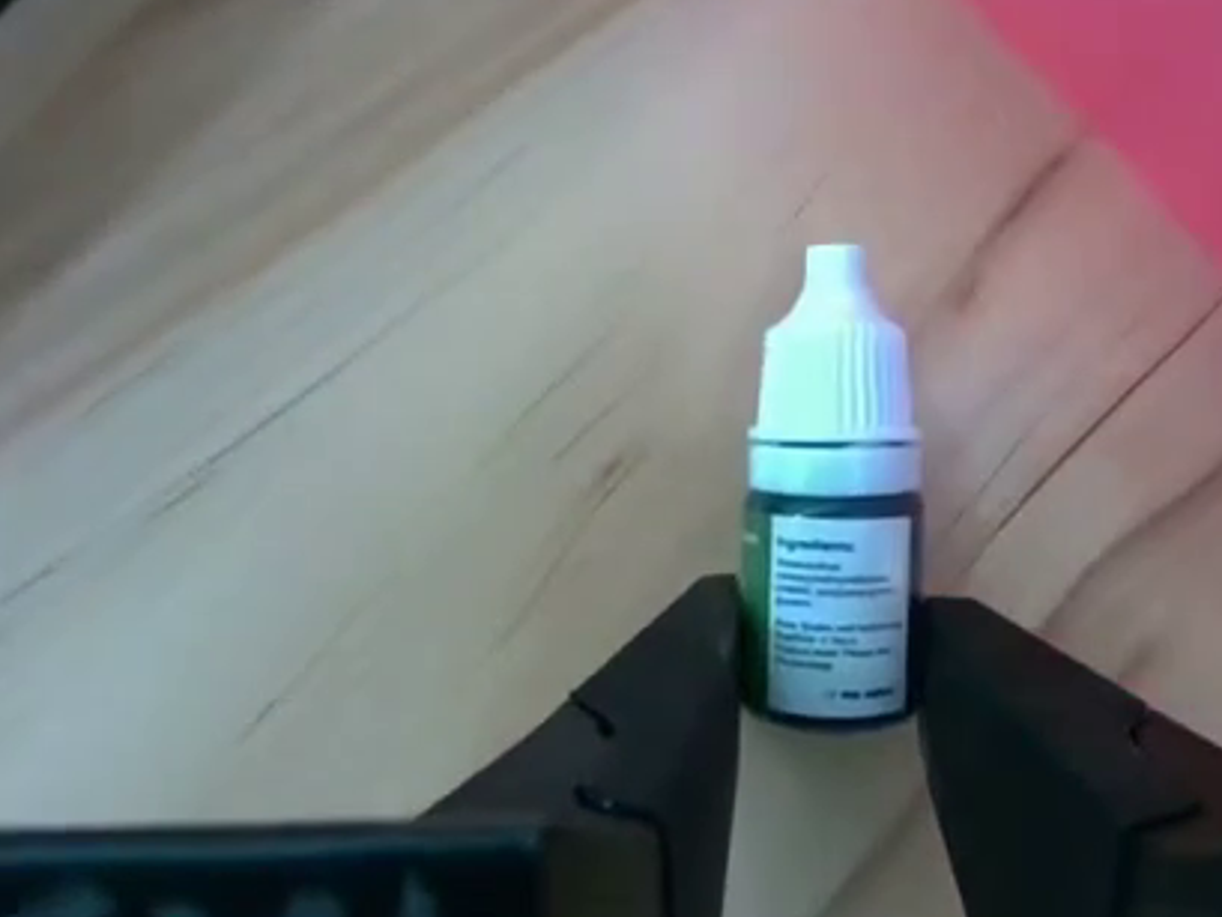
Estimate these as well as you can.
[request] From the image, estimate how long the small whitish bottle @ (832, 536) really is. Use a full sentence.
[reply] The length of the small whitish bottle @ (832, 536) is about 0.048 metres.
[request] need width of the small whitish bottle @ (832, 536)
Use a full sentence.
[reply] Edge to edge, the small whitish bottle @ (832, 536) spans 0.017 metres.
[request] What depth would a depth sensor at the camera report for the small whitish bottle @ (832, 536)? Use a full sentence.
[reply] The distance between the lens and the small whitish bottle @ (832, 536) is 0.094 metres.
